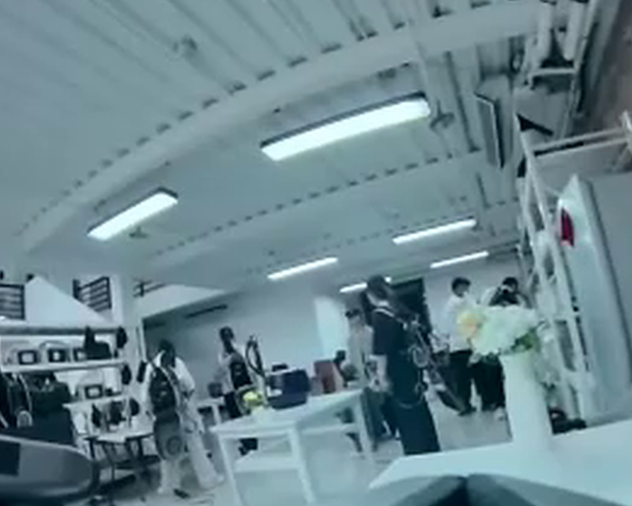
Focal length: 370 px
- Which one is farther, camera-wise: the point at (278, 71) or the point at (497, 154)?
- The point at (497, 154)
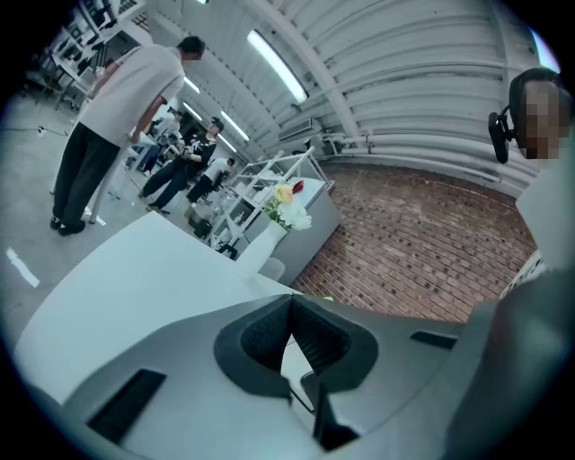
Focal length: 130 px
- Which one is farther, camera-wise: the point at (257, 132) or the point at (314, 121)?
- The point at (257, 132)
